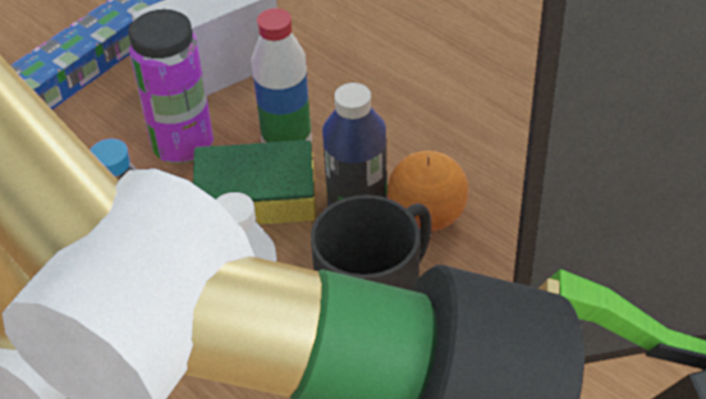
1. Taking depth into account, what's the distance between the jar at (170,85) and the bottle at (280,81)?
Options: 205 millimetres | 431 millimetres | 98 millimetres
98 millimetres
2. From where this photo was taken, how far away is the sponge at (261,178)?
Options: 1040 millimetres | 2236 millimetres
1040 millimetres
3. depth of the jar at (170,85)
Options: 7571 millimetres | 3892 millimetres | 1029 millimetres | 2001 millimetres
1029 millimetres
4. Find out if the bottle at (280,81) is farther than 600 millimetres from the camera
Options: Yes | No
Yes
